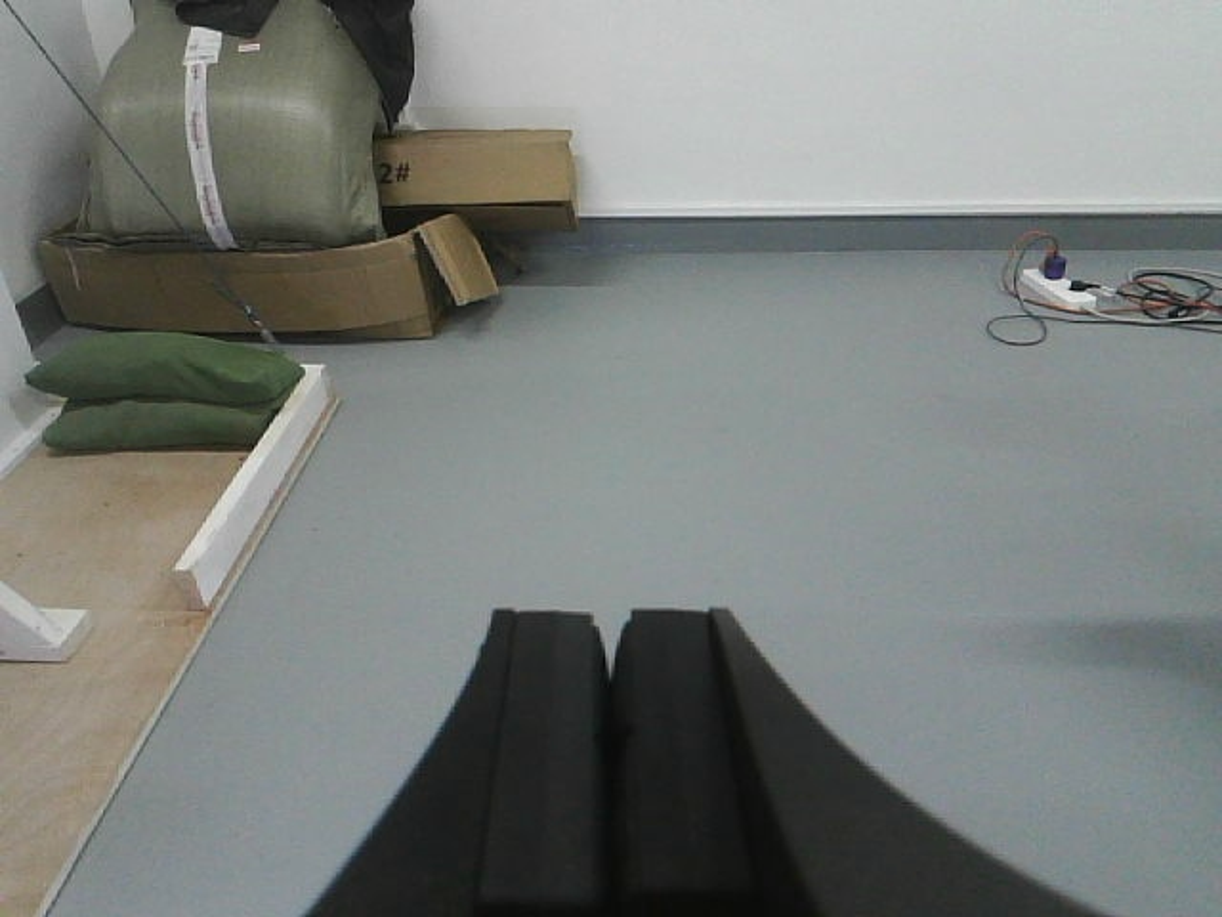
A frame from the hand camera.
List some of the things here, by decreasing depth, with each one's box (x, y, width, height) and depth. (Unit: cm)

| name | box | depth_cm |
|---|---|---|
| white power strip | [1018, 269, 78, 42] | 243.0 |
| cardboard box | [374, 130, 205, 103] | 234.6 |
| cardboard box | [38, 216, 458, 122] | 219.4 |
| green sandbag | [80, 0, 302, 246] | 206.8 |
| green sandbag | [42, 399, 235, 52] | 180.8 |
| green sandbag | [25, 332, 279, 73] | 178.9 |
| wooden platform | [0, 367, 334, 550] | 158.8 |

